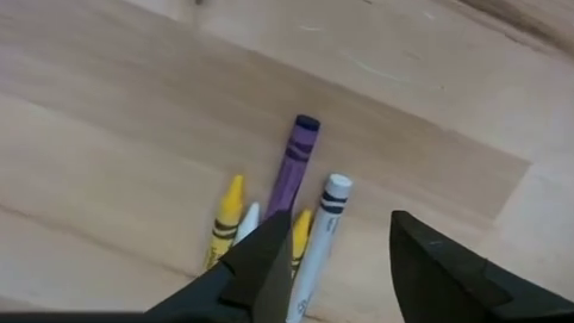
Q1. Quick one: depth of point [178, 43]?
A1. It's about 12.6 centimetres away.

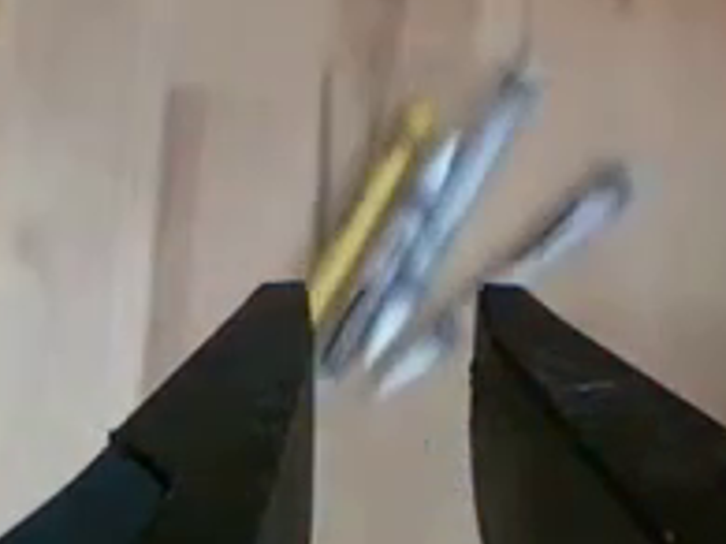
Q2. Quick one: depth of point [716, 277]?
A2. It's about 33.6 centimetres away.

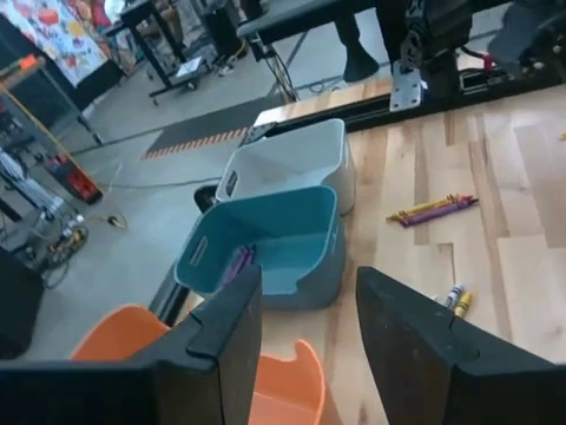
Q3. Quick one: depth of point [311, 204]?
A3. It's about 50.0 centimetres away.

